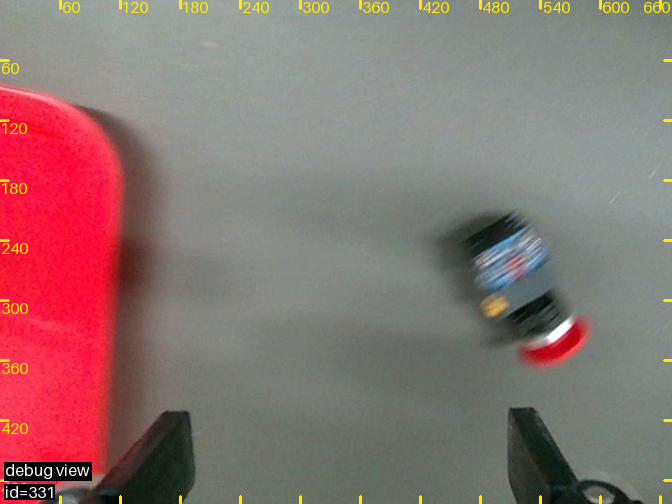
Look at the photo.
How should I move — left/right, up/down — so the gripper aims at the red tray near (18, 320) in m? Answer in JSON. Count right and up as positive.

{"right_m": -0.186, "up_m": 0.009}

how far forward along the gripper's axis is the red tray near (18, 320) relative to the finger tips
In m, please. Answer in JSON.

{"value_m": 0.122}

